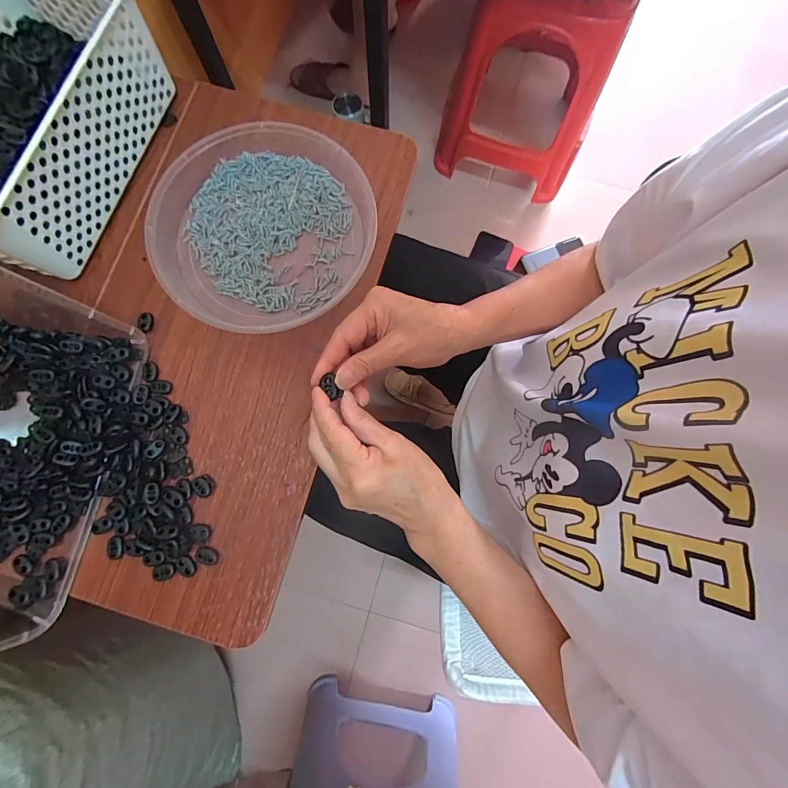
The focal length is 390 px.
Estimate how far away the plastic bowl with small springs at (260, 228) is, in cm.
42.0
